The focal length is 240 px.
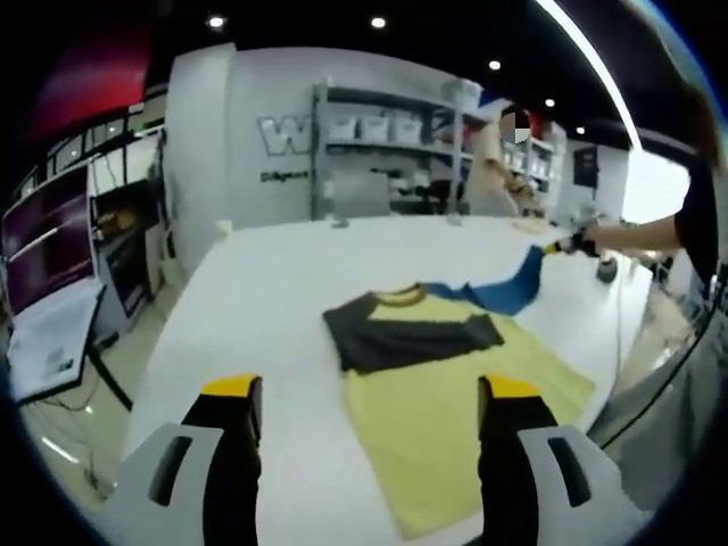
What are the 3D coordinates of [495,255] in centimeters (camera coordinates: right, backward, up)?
(45.8, -79.2, 6.5)

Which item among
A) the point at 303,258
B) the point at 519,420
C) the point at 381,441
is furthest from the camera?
the point at 303,258

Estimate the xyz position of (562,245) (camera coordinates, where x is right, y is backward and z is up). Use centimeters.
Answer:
(48.0, -45.6, 7.0)

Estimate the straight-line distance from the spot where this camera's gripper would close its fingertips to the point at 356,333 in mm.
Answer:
281

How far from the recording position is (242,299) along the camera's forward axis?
48.2 centimetres

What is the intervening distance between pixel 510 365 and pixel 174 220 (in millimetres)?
2753

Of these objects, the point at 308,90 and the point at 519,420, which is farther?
the point at 308,90

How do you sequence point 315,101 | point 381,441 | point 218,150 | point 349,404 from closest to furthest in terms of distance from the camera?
point 381,441
point 349,404
point 218,150
point 315,101

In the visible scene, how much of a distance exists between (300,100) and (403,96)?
44.48 inches

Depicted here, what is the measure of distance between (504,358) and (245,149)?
2.822 m

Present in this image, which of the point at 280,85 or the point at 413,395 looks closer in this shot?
the point at 413,395

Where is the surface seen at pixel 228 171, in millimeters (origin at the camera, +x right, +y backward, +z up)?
(-1496, -2092, 1084)

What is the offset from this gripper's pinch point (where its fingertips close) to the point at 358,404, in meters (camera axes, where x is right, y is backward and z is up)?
(-0.010, -0.150, -0.115)

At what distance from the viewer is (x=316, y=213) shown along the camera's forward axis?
249.5cm

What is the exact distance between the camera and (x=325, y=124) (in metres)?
1.908

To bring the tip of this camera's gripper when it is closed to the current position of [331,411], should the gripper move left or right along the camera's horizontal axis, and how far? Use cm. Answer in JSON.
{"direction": "left", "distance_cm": 4.4}

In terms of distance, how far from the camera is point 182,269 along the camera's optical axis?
6.808 feet

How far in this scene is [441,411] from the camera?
10.32 inches

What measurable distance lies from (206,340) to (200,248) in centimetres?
235.2

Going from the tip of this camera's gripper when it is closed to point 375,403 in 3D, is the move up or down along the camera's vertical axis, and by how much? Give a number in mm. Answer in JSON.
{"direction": "down", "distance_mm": 114}

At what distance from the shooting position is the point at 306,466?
190 mm

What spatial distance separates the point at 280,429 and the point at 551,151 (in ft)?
16.314

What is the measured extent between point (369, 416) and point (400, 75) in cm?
344.1

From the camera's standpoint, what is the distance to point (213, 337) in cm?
36.1

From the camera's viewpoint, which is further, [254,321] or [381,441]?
[254,321]

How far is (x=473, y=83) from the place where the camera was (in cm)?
212.6

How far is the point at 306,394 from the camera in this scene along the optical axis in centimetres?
28.5
